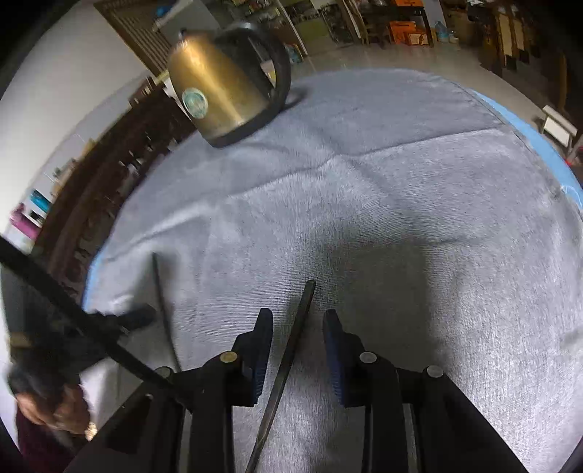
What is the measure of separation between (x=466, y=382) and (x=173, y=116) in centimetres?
99.1

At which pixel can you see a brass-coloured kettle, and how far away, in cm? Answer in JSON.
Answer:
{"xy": [219, 91], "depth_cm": 24.8}

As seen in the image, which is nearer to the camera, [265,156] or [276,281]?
[276,281]

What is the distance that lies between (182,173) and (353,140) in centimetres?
30.9

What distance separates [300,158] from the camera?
229 mm

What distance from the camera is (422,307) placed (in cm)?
11.8

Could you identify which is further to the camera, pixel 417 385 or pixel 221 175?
pixel 221 175

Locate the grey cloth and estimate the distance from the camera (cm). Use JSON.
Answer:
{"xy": [401, 182], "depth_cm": 16.4}

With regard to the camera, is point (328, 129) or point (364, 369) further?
point (328, 129)

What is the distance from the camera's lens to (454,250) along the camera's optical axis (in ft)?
0.405

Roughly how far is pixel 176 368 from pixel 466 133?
37.6cm

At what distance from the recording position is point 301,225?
0.606 feet

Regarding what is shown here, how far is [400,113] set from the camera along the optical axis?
0.681 ft

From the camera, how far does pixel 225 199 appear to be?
249 millimetres

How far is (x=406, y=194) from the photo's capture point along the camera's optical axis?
15.8 cm

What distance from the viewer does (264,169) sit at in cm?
24.6

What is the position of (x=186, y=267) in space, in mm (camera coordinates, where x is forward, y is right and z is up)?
(223, -119, -11)

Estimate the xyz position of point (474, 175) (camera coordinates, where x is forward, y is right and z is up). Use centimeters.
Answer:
(13.7, 15.4, 7.0)

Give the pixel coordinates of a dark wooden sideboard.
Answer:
(91, 182)

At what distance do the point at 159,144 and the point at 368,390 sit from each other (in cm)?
84.0
